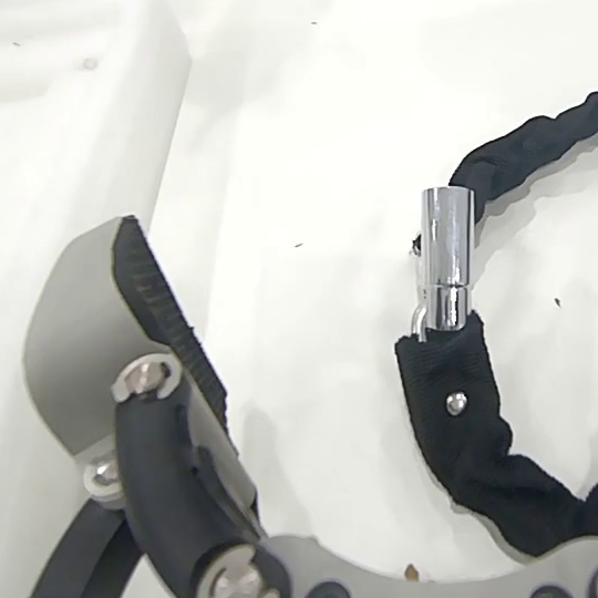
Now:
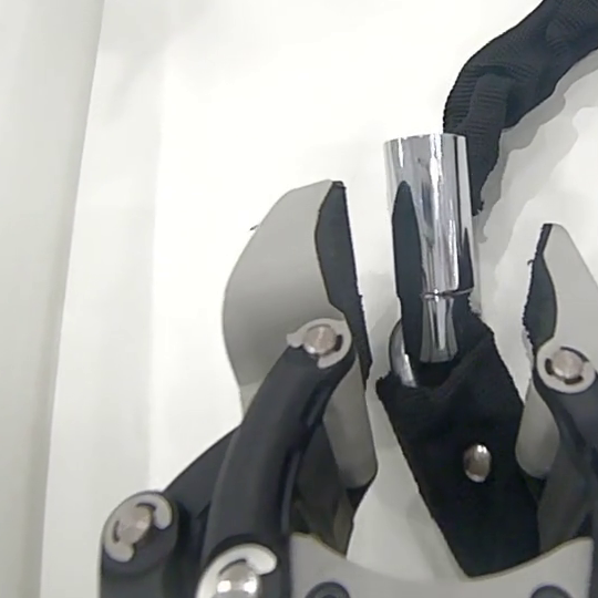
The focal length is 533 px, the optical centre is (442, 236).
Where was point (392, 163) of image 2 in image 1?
[427, 202]
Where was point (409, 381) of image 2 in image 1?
[422, 340]
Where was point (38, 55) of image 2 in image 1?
[148, 96]
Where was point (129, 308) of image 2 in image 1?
[193, 288]
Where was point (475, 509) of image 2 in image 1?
[449, 428]
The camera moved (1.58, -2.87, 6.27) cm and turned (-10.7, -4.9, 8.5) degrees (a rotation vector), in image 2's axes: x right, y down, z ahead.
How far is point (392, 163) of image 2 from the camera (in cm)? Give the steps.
In image 1: (427, 202)
Lens distortion: small
With the camera's turn undone = (427, 202) rotated by (10.7, 4.9, -8.5) degrees = (460, 99)
Parallax in x = 460 - 392 = 68 px
Pixels from centre = 460 - 442 = 18 px
Depth = (focal length · move right - pixels from centre · move ahead) / parallax = (533 · 1.58 - 18 · 6.27) / 68 = (842.14 - 112.86) / 68 = 729.28 / 68 = 10.7 cm
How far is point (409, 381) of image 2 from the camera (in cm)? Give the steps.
In image 1: (422, 340)
Lens distortion: small
With the camera's turn undone = (422, 340) rotated by (10.7, 4.9, -8.5) degrees = (476, 238)
Parallax in y = 238 - 381 = -143 px
Pixels from centre = 238 - 236 = 2 px
Depth = (focal length · move down - pixels from centre · move ahead) / parallax = (533 · (-2.87) - 2 · 6.27) / (-143) = (-1529.71 - 12.54) / (-143) = -1542.25 / (-143) = 10.8 cm
